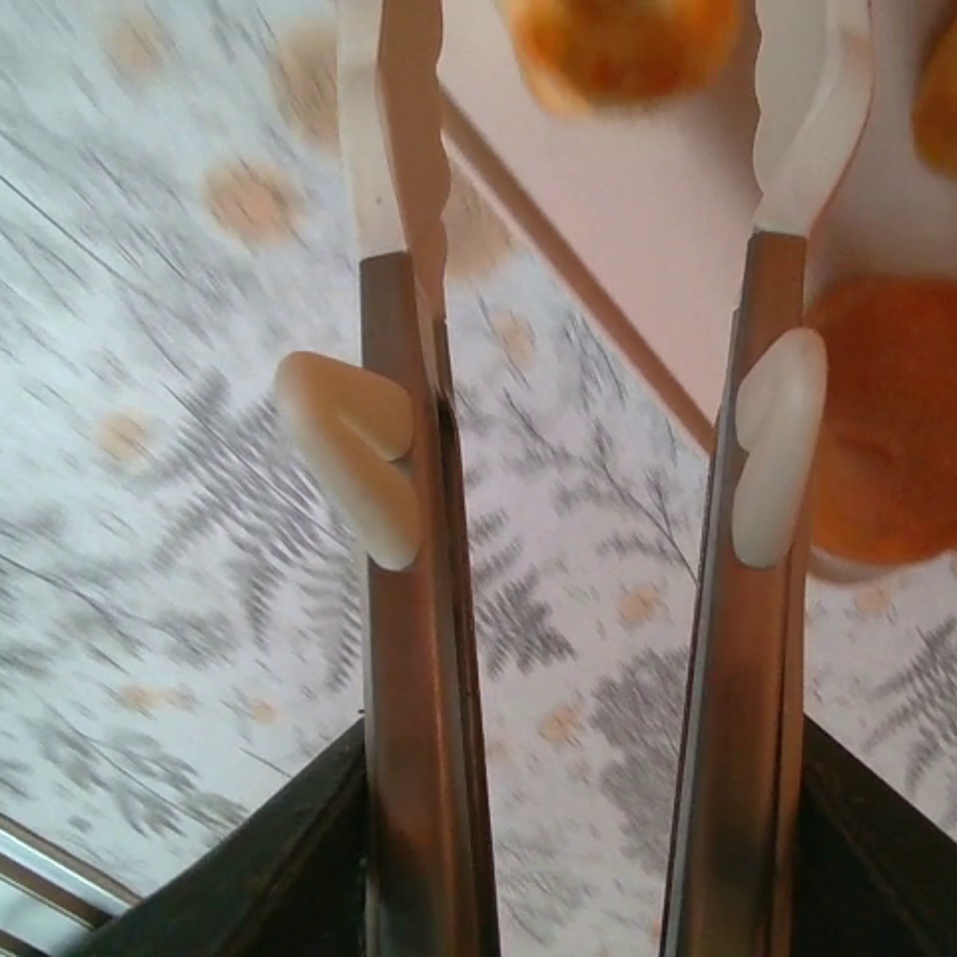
From the camera's view, the orange pastry at (x=938, y=409) is located, with respect to the hand, on the right.
As seen in the photo, from the grey fern-print cloth at (x=140, y=609) the gripper is off to the right.
Relative to the orange pastry at (x=938, y=409), the golden toy pastry at (x=591, y=54) is on the left in the image.
Sliding the grey fern-print cloth at (x=140, y=609) over to the golden toy pastry at (x=591, y=54) would move it in the image in this vertical direction: up.
